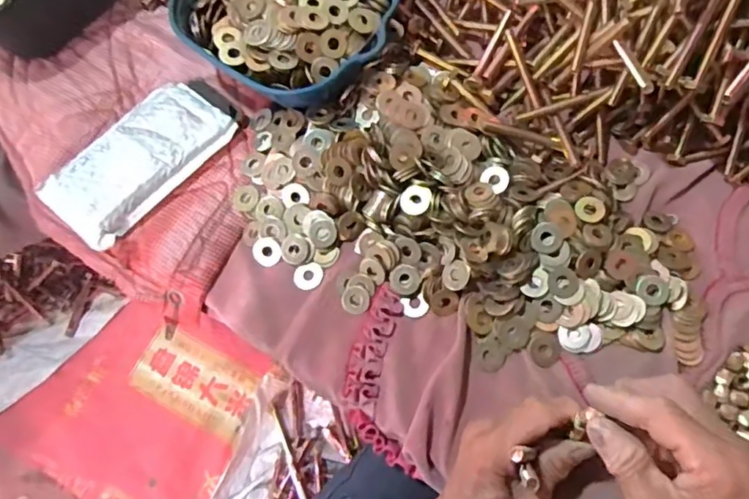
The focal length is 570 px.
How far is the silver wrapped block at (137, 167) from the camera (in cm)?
52.1
